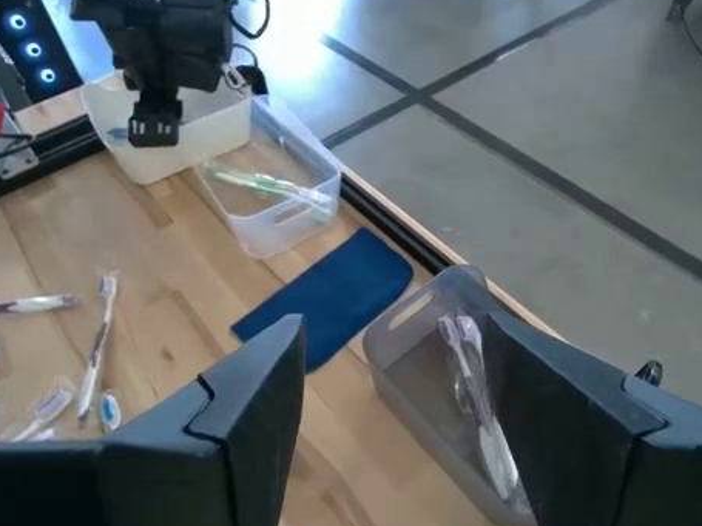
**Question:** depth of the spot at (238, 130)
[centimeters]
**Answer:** 69.4

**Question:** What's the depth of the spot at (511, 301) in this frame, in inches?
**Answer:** 20.8

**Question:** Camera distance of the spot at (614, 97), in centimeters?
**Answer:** 213.3

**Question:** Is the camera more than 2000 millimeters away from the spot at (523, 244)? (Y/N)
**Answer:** N.

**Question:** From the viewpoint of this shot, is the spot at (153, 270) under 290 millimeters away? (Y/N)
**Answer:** N.

